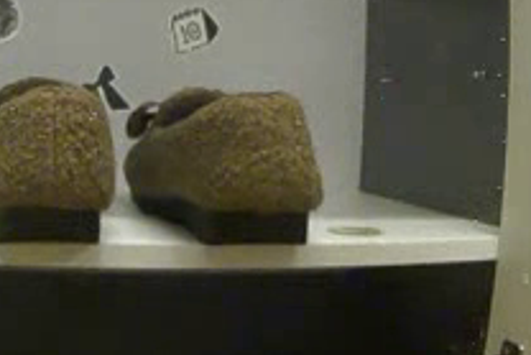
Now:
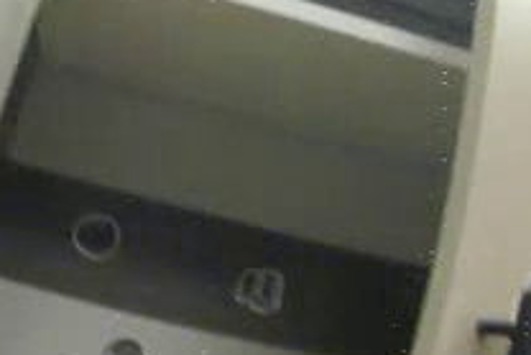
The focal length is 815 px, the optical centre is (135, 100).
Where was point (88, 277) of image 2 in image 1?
out of view
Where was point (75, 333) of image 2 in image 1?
out of view
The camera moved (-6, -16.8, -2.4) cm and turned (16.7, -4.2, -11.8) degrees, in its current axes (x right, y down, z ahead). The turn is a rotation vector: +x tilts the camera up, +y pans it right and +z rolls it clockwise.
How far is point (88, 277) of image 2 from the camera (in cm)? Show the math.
In image 1: out of view, so can't triangulate
Depth by eye ≈ 75.3 cm
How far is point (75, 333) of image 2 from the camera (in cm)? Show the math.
In image 1: out of view, so can't triangulate
Depth by eye ≈ 73.8 cm
